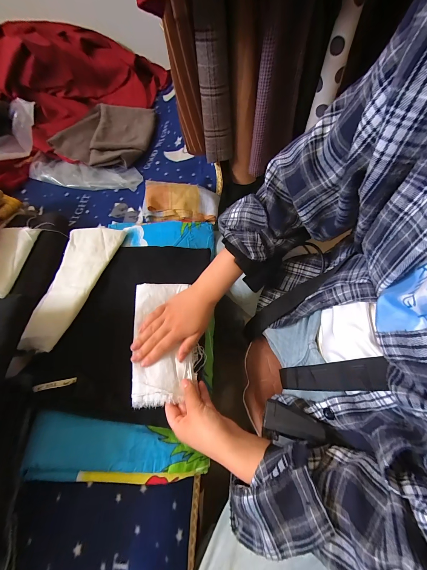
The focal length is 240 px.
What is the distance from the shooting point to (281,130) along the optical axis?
576mm

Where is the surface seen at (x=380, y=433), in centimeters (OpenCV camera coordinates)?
(13.9, 12.3, 19.9)

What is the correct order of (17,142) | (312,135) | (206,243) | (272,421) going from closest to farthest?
(312,135), (272,421), (206,243), (17,142)

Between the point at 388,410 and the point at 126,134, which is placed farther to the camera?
the point at 126,134

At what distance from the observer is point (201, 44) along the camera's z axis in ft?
1.418

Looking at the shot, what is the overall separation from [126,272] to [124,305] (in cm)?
7.4

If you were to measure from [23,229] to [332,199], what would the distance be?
0.585m

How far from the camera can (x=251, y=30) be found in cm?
44.6

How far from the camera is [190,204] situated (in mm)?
580

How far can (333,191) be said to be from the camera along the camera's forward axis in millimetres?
265

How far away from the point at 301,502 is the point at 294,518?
1.7 centimetres

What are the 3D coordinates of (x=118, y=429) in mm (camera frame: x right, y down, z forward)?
(-140, 213, 355)

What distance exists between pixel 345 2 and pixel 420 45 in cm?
41.9

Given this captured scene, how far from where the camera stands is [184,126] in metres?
0.557

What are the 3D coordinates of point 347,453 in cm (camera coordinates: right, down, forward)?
(13.9, 17.4, 24.9)

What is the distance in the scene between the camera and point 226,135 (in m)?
0.564

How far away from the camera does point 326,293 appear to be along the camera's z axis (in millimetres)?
310

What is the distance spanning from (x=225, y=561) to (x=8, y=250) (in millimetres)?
646

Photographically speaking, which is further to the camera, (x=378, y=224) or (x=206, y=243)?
(x=206, y=243)

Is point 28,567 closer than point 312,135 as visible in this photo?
No

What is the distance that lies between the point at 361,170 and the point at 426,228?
78 millimetres

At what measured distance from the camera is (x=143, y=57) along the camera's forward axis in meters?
0.861

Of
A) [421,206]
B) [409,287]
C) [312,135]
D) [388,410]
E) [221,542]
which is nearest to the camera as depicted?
[421,206]
